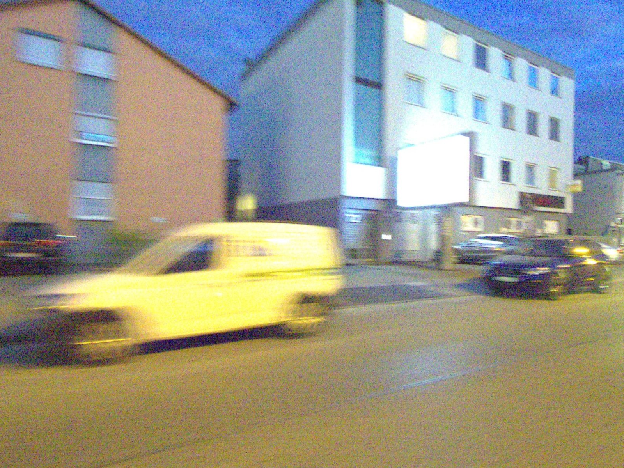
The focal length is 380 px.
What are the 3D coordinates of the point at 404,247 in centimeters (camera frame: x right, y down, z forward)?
(477, 69, 1995)

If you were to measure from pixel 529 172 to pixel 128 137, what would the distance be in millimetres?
24973

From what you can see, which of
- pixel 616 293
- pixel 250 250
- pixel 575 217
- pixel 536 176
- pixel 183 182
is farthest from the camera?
pixel 575 217

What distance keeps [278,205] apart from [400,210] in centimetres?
781

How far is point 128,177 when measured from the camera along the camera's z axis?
55.0 ft

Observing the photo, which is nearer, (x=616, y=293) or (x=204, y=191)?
(x=616, y=293)

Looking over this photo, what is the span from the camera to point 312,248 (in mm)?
6298

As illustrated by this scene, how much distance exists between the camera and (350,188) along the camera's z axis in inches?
704

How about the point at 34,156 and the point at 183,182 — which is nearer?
the point at 34,156

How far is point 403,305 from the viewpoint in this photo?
8962 mm

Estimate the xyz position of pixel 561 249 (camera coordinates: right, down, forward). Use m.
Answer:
(7.00, 0.43, 10.95)

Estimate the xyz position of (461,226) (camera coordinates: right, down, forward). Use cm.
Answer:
(866, -39, 2240)

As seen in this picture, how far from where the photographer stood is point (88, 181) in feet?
52.9

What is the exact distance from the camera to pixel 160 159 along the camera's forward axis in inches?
688

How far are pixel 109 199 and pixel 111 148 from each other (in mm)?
2132

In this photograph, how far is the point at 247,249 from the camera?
224 inches

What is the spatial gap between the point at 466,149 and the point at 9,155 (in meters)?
17.8

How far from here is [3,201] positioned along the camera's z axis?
14515mm

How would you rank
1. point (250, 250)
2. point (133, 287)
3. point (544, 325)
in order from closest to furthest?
1. point (133, 287)
2. point (250, 250)
3. point (544, 325)

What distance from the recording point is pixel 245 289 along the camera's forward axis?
18.2ft

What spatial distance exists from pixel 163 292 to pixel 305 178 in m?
16.7

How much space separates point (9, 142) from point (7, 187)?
1663 mm

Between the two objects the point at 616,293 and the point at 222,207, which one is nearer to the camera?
the point at 616,293
